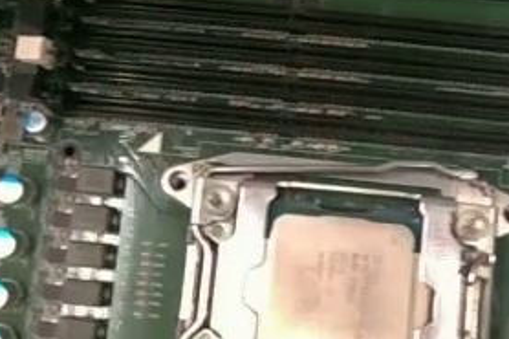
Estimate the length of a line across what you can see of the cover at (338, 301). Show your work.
Real span ≈ 8.3 cm
Edges: (182, 292), (489, 311)
Span in pixels = √((489 - 182)² + (311 - 292)²) = 308 px
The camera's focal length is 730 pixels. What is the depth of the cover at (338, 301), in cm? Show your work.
Depth = focal length × real span / span in pixels = 730 × 8.3 / 308 = 19.7 cm
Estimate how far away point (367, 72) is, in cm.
20.8
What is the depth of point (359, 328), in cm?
19.2
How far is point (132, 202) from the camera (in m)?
0.203
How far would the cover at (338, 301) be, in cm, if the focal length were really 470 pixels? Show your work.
Depth = focal length × real span / span in pixels = 470 × 8.3 / 308 = 12.7 cm
